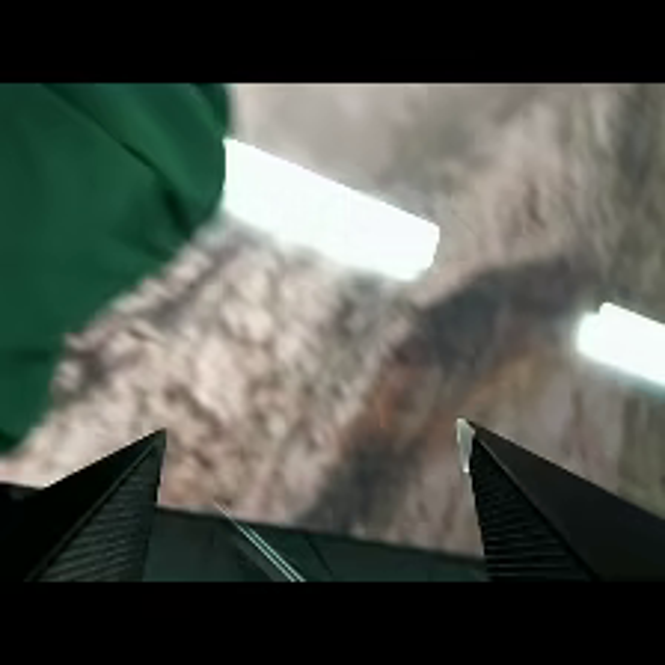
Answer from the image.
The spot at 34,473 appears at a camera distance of 344 millimeters.
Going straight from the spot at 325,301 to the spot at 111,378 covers 125 millimeters.
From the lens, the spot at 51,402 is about 344 millimeters away.
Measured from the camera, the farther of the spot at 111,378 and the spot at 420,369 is the spot at 420,369.
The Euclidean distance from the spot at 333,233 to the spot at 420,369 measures 101 millimeters.
